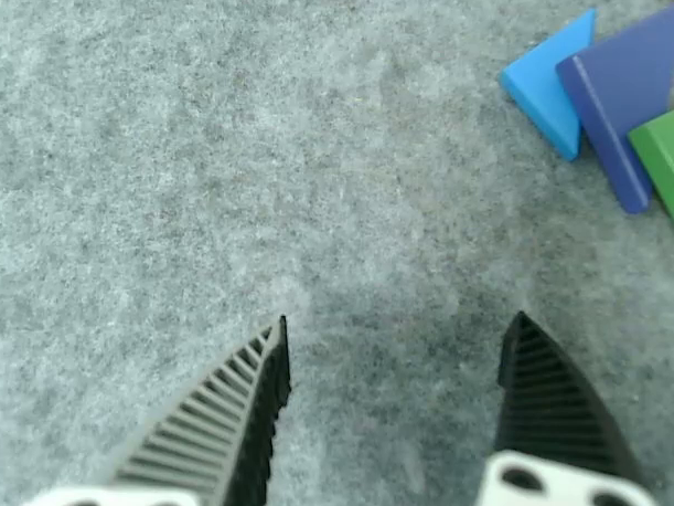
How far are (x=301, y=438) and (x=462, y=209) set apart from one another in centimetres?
8.2

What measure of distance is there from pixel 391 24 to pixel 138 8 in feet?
0.314

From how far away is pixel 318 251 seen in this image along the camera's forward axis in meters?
0.154

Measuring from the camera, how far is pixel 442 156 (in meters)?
0.155

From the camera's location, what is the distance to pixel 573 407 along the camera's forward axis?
0.291ft

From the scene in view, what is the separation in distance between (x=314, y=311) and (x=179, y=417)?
0.063 metres

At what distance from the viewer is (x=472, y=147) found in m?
0.155

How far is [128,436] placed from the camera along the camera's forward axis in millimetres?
150

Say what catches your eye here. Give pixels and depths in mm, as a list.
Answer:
- dark blue triangle (626,90): 137 mm
- green square (670,154): 123 mm

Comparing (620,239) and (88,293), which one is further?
(88,293)

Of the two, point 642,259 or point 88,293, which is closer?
point 642,259

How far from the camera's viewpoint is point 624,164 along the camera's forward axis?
0.135 m

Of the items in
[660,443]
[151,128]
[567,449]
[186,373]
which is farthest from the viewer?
[151,128]

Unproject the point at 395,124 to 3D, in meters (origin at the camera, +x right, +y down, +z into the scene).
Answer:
(0.019, -0.041, 0.161)

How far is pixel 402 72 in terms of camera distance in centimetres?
16.5

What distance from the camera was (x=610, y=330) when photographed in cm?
13.6

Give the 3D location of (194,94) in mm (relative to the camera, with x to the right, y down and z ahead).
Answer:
(-50, -55, 175)
